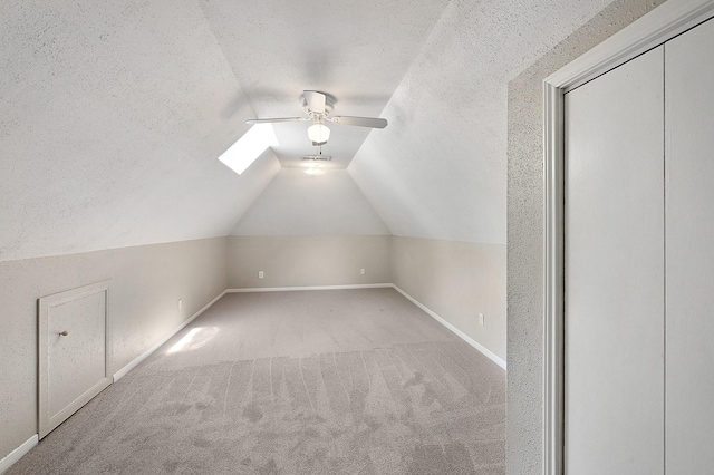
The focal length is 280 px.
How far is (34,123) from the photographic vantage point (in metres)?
1.14

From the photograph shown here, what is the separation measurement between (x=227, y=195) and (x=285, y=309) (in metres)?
1.92

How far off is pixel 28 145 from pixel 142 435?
1659 millimetres

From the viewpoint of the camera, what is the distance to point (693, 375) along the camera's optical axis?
63 cm

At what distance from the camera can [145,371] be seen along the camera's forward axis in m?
2.48

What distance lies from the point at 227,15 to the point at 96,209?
1.45 m

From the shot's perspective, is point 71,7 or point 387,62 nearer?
point 71,7

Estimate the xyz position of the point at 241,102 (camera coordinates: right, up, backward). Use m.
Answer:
(-0.88, 1.03, -2.16)

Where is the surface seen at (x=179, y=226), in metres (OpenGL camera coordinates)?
(-1.98, 0.12, -3.15)

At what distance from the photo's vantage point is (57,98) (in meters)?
1.14

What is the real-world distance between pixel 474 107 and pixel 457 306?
233cm

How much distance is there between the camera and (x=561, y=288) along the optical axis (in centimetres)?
94

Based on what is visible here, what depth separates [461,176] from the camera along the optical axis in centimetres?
226

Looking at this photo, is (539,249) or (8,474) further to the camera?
(8,474)

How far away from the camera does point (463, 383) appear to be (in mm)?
2254

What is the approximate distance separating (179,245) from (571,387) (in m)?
3.89

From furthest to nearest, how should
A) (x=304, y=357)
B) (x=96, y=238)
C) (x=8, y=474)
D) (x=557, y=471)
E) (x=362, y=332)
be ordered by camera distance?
(x=362, y=332), (x=304, y=357), (x=96, y=238), (x=8, y=474), (x=557, y=471)

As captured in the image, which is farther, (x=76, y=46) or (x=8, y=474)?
(x=8, y=474)

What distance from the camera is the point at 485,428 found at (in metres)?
1.75

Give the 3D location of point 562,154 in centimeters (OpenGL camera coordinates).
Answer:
(67, 27, -92)

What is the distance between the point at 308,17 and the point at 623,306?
5.41ft

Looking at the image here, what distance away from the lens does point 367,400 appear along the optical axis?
2033mm

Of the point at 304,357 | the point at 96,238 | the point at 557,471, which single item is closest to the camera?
the point at 557,471
